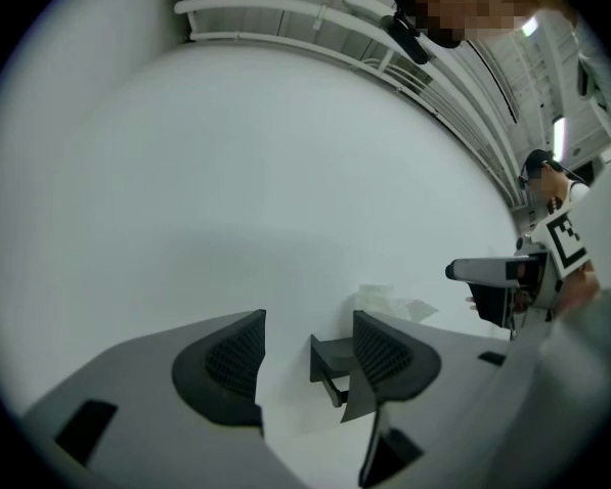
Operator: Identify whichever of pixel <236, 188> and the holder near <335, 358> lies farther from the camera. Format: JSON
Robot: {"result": "pixel <236, 188>"}
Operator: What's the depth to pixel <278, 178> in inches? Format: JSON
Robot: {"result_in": 12.0}
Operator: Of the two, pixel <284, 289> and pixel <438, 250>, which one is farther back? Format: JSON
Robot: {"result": "pixel <438, 250>"}
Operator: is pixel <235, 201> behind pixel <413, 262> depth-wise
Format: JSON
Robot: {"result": false}
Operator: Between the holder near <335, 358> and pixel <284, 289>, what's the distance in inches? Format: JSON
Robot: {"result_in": 5.3}
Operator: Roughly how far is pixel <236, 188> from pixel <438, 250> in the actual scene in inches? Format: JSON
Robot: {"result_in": 23.4}
